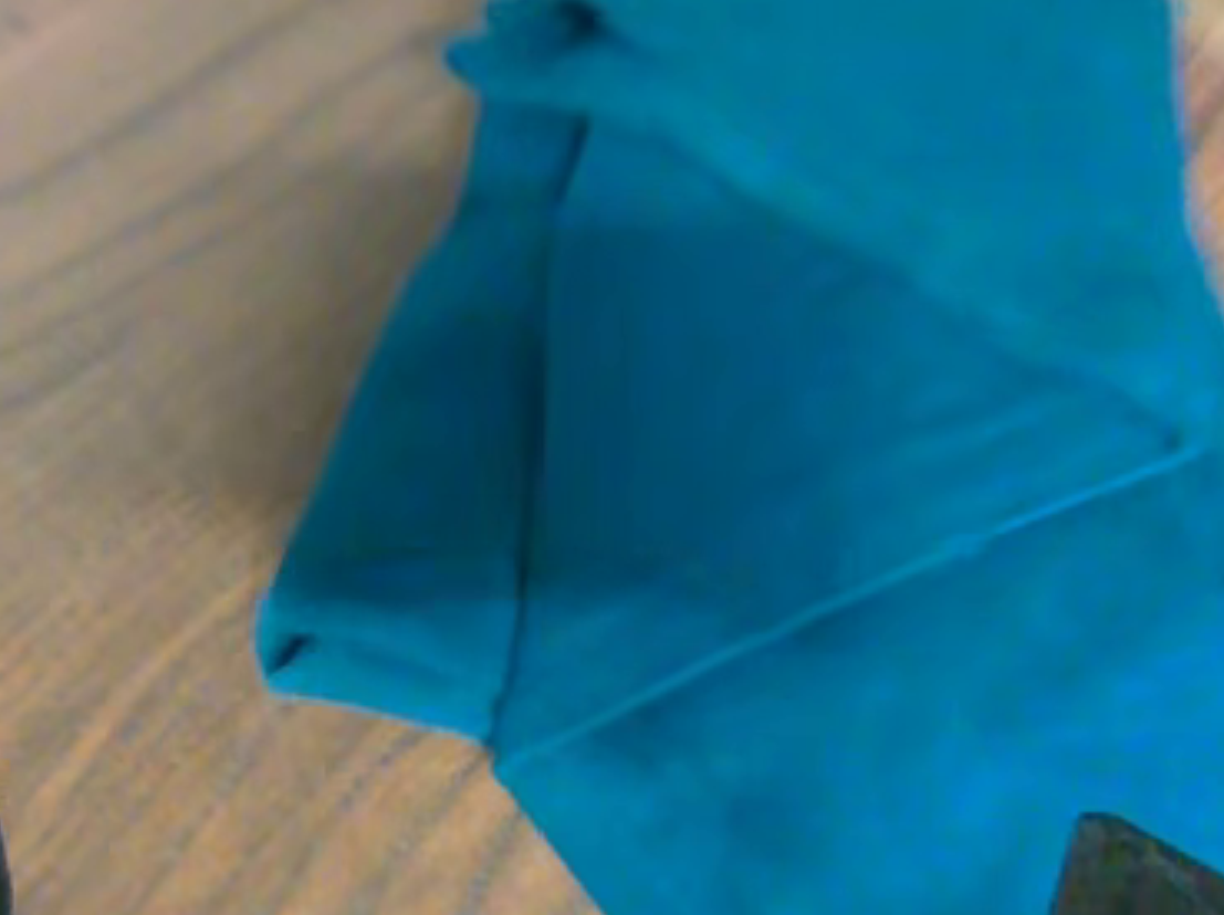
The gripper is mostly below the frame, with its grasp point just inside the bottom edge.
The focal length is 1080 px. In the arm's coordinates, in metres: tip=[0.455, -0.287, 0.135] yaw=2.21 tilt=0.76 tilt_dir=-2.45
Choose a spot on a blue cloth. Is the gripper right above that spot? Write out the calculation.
Blue cloth: pixel (824, 525)
Spot straight below the gripper: (565, 879)
Error right in the picture: about 0.052 m
Error up in the picture: about 0.066 m
Picture right, in the arm's axes = (cos(yaw), sin(yaw)) = (cos(2.21), sin(2.21)) = (-0.597, 0.803)
Picture up, in the arm's axes = (-sin(yaw), cos(yaw)) = (-0.803, -0.597)
Move = error right * picture right + error up * picture up = 0.052 * (-0.597, 0.803) + 0.066 * (-0.803, -0.597) = (-0.084, 0.002) m
Goal = tip + move = (0.455, -0.287) + (-0.084, 0.002) = (0.371, -0.285) m
Distance to move = sqrt((-0.084)^2 + 0.002^2) = 0.084 m
Lined up (within 0.02 m)? 0.084 >= 0.02, so no
